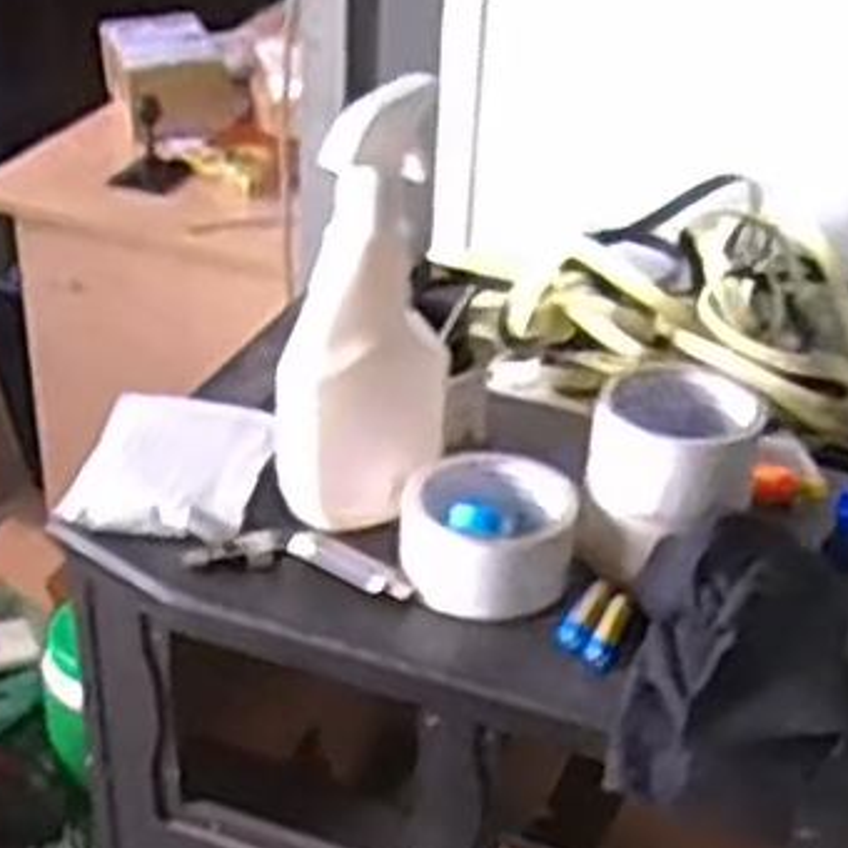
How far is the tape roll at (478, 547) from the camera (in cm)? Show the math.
Opposite edges: (398, 536), (576, 536)
Real size ≈ 9.5 cm
Size in pixels = 576 - 398 = 178 px
Focal length ≈ 1620 px
Distance = focal length · real size / size in pixels = 1620 · 9.5 / 178 = 86.5 cm
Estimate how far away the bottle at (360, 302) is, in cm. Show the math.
Opposite edges: (383, 83), (357, 532)
Real size ≈ 23.2 cm
Size in pixels = √((383 - 357)² + (532 - 83)²) = 450 px
Distance = focal length · real size / size in pixels = 1620 · 23.2 / 450 = 83.5 cm
